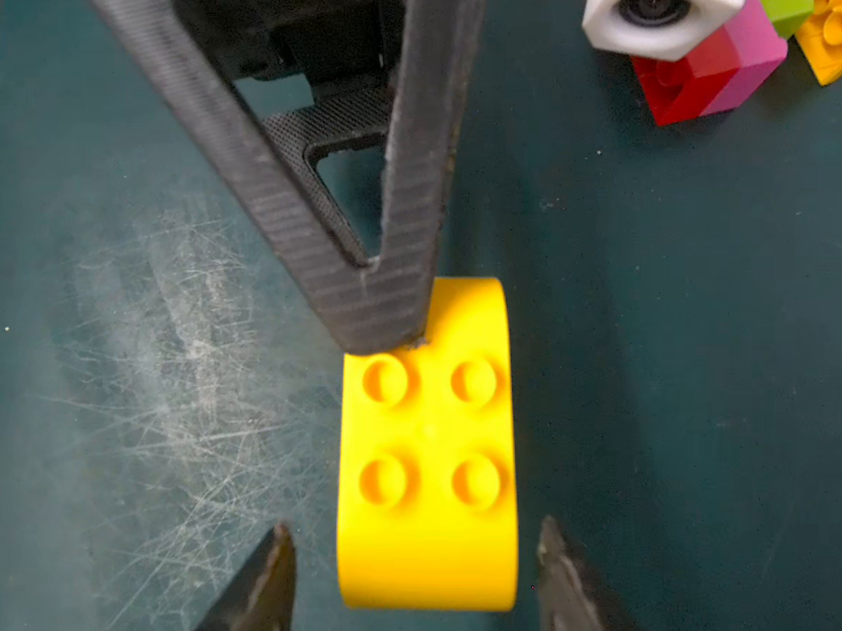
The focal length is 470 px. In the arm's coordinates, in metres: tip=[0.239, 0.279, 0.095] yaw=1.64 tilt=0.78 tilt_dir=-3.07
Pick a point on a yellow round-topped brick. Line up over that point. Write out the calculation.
Yellow round-topped brick: pixel (426, 449)
Spot straight below the gripper: (403, 556)
Gap right in the image ≈ 0.004 m
Gap up in the image ≈ 0.019 m
Image right, in the arm's axes = (cos(yaw), sin(yaw)) = (cos(1.64), sin(1.64)) = (-0.069, 0.998)
Image up, in the arm's axes = (-sin(yaw), cos(yaw)) = (-0.998, -0.069)
Move = gap right × image right + gap up × image up = 0.004 × (-0.069, 0.998) + 0.019 × (-0.998, -0.069) = (-0.019, 0.003) m
Target = tip + move = (0.239, 0.279) + (-0.019, 0.003) = (0.220, 0.282) m
Distance to move = √((-0.019)² + 0.003²) = 0.019 m
Lined up before moving (within 0.02 m)? 0.019 < 0.02, so yes
